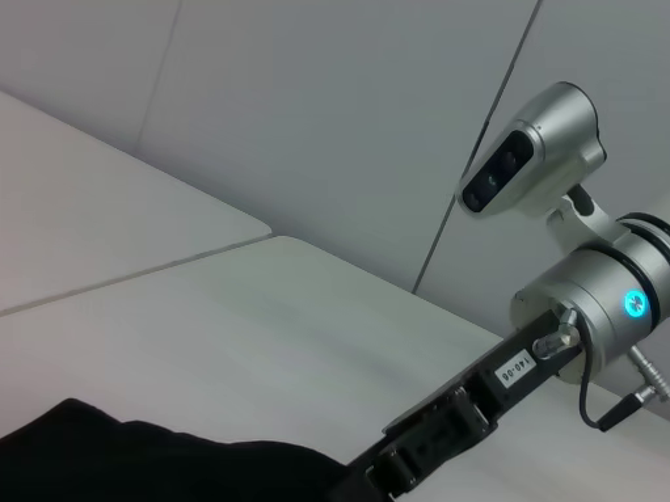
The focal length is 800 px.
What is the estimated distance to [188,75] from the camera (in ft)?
2.97

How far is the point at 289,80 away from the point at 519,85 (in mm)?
247

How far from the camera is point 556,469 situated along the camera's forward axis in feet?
1.91

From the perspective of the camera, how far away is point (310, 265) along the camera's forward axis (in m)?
0.81

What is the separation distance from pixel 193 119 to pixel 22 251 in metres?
0.36

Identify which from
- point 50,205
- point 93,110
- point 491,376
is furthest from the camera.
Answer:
point 93,110

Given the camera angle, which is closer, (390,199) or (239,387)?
(239,387)

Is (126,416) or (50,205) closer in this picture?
(126,416)

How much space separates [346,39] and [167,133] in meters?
0.24

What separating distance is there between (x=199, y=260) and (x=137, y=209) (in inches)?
4.18

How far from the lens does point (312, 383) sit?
1.867ft

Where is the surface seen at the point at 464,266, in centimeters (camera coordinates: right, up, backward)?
(13.6, -1.7, -83.4)

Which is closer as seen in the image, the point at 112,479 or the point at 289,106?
the point at 112,479

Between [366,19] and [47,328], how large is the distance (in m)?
0.48

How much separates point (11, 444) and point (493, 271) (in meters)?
0.55

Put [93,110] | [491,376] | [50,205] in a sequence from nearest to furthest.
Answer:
1. [491,376]
2. [50,205]
3. [93,110]

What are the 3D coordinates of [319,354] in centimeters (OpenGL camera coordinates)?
(-1.2, -8.0, -61.9)

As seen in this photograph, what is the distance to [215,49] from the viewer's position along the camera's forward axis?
2.915 ft

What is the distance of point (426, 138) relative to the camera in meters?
0.83

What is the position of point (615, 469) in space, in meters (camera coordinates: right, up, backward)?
(0.216, -0.169, -0.621)

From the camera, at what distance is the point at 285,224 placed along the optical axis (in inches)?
35.30

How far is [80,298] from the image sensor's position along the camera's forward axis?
55.8 cm

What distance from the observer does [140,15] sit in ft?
2.99
